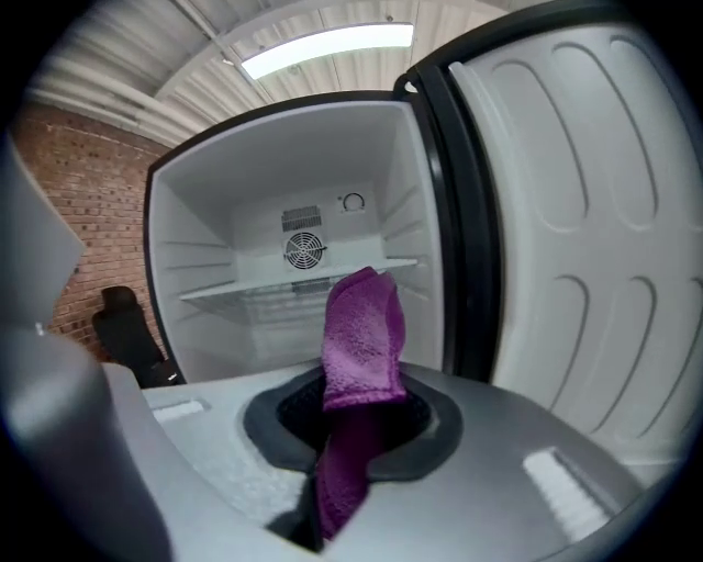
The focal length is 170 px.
Operator: Which of these two is further from the camera: the point at <417, 215>, the open fridge at <221, 276>?
Robot: It's the open fridge at <221, 276>.
Operator: Estimate the camera's range to the point at <238, 212>. A rough figure will do.
Robot: It's roughly 0.32m from the lens.
Operator: Estimate, in the real 3D scene, the distance from the open fridge at <221, 276> to the point at <287, 303>. A rough figure will do.
Robot: It comes to 0.16m.
Operator: Taking depth into account, what's the distance between the point at <238, 212> and the point at <417, 215>? A rough figure will do.
Robot: Roughly 0.38m in a straight line.
